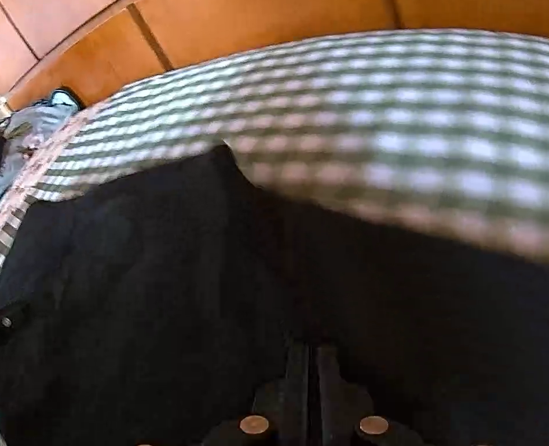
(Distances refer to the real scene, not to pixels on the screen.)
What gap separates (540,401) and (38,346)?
0.970 ft

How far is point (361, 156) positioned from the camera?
0.726 ft

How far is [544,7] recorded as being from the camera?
247mm

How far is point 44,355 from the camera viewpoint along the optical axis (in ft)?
0.655

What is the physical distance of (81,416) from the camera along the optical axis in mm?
163

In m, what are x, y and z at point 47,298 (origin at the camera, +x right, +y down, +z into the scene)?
(-0.187, 0.056, 0.245)

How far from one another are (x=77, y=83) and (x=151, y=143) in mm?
511

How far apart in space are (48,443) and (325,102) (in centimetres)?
31.9

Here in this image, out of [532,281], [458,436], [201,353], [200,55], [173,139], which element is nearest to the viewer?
[458,436]

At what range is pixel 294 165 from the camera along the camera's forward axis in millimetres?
244

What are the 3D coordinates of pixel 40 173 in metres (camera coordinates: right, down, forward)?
(-0.424, -0.099, 0.541)

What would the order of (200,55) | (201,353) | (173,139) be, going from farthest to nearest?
(200,55) → (173,139) → (201,353)

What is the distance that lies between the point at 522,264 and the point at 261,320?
12.5cm

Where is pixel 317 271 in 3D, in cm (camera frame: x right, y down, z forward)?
(2.0, 2.3, 16.9)

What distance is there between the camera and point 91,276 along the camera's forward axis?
236 millimetres

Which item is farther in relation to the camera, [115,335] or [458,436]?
[115,335]

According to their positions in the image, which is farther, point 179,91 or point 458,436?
point 179,91

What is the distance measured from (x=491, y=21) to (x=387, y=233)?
323 millimetres

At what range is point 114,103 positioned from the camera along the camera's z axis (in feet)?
1.821

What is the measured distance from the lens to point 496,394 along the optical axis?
0.341 ft

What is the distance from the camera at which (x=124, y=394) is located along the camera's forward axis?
16.4 cm

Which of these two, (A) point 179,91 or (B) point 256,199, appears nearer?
(B) point 256,199

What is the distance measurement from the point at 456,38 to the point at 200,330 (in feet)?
1.106
